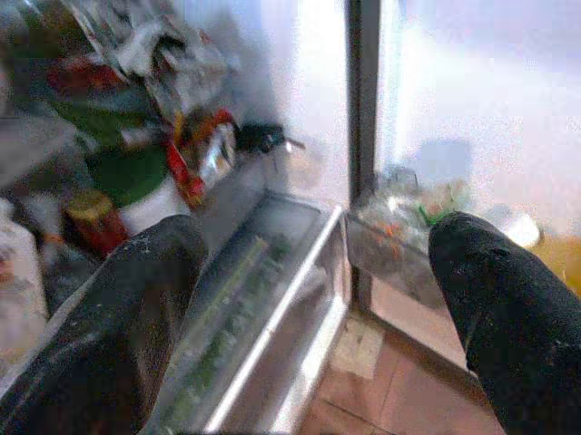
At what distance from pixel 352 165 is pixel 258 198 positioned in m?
0.169

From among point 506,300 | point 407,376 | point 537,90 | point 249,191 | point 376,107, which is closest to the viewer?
point 506,300

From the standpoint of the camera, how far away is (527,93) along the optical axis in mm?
360

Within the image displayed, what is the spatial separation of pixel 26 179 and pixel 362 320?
0.674 meters

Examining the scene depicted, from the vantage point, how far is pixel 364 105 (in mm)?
456

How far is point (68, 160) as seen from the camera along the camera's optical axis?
37.5cm

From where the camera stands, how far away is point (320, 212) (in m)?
0.620

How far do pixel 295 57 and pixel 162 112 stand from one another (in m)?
0.174

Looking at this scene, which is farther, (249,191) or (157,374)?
(249,191)

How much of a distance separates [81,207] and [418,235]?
348 mm

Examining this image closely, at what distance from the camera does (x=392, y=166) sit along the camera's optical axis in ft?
1.605

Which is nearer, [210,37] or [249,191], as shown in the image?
[210,37]

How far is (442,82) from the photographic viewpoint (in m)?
0.393

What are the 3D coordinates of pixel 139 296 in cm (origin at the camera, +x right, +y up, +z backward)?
(-2.6, -1.4, -6.4)

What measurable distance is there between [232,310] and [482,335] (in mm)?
460

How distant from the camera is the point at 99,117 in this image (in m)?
0.413

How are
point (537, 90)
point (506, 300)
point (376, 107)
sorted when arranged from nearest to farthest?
point (506, 300), point (537, 90), point (376, 107)

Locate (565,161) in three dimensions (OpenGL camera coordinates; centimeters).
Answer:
(28.2, 5.5, -38.4)

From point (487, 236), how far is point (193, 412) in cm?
42.6

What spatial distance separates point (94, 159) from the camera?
15.45 inches

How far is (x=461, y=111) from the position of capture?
0.403 m

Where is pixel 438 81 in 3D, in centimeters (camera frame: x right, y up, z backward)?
(15.5, 14.2, -39.4)
